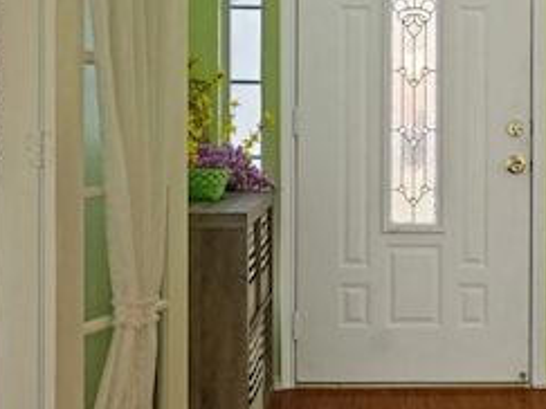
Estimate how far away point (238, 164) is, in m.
4.21
